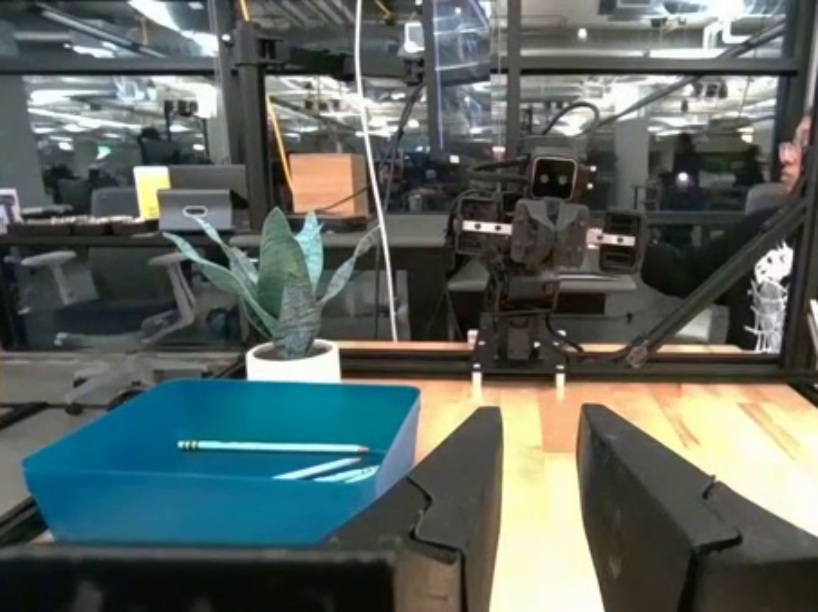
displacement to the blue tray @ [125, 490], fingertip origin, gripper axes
left 10.2 inches; down 7.1 inches; forward 9.3 inches
